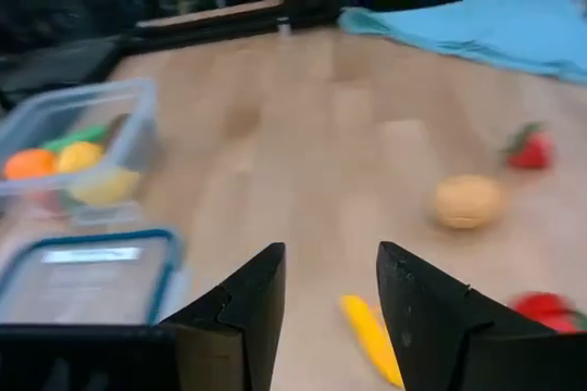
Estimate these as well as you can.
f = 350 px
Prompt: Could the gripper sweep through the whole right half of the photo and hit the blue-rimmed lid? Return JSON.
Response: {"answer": "no"}

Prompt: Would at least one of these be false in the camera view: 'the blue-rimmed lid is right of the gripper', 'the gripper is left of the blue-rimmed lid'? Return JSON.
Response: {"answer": "yes"}

